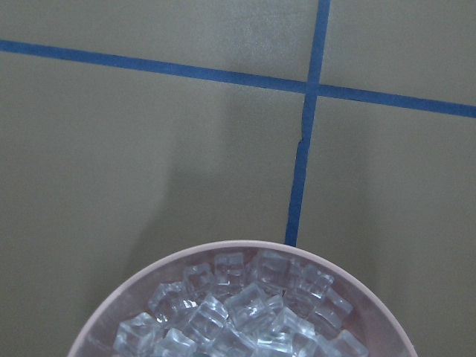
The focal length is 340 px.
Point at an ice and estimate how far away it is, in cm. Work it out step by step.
Pixel: (175, 345)
Endpoints: (158, 342), (194, 342)
Apparent span = 194 − 158 = 36 px
Actual span ≈ 2.4 cm
Depth = focal length × actual span ÷ apparent span = 340 × 2.4 ÷ 36 = 22.7 cm
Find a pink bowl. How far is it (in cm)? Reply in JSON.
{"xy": [370, 321], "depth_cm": 21.2}
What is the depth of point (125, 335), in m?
0.23
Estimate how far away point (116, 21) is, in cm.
29.4
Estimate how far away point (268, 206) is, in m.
0.28
